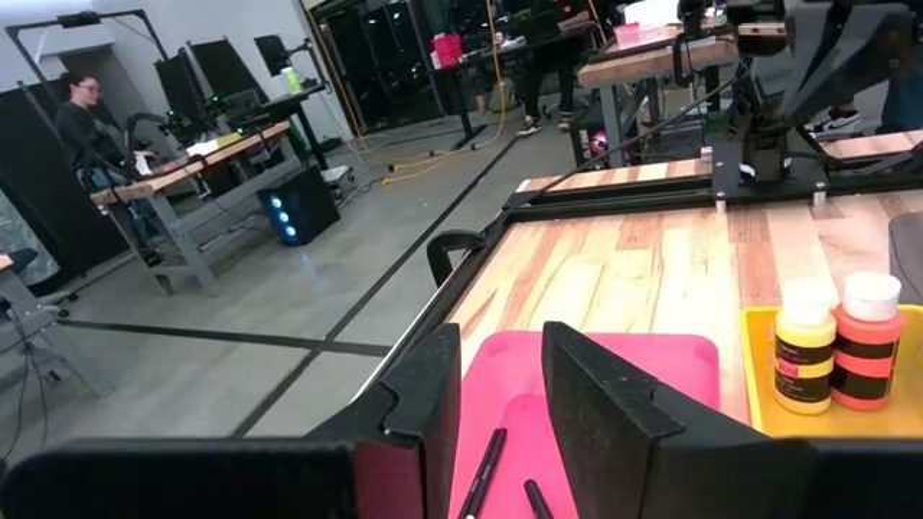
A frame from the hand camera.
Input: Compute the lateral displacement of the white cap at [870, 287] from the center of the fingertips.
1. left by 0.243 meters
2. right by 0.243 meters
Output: 2
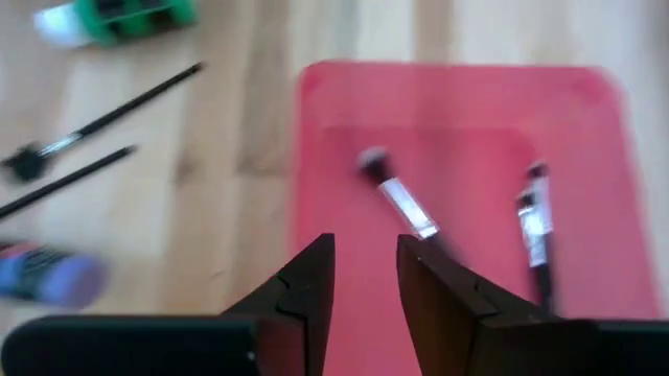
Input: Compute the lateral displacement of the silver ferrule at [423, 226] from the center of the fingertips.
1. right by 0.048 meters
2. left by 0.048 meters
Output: 1
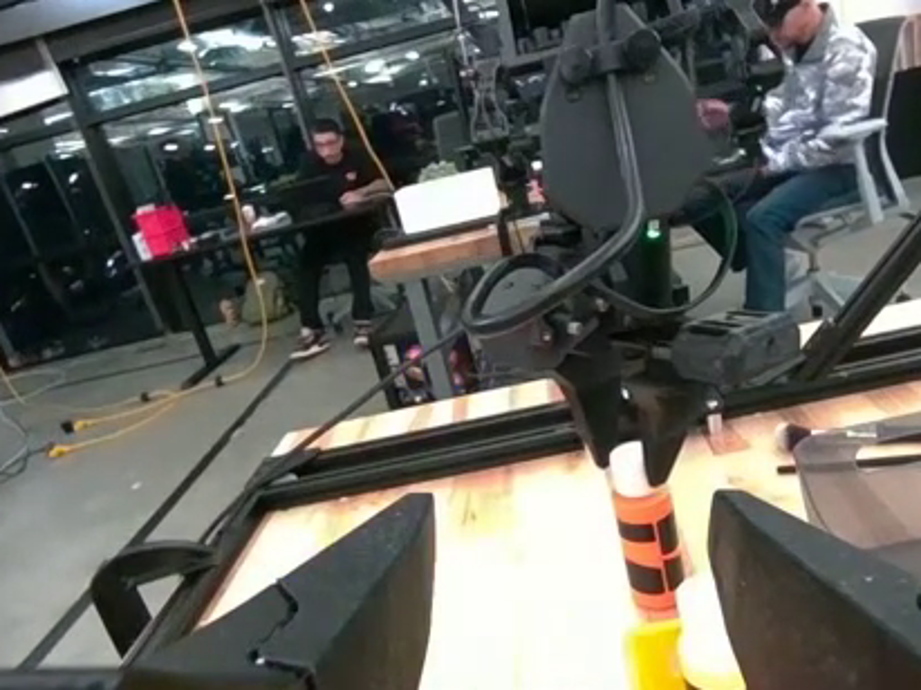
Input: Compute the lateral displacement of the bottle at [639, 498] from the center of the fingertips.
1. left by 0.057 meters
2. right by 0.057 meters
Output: 2
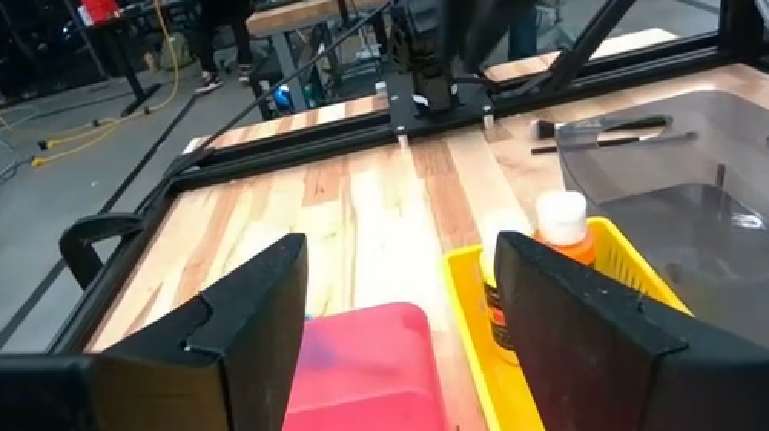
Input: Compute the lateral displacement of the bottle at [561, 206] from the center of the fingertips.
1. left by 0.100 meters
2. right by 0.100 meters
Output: 2
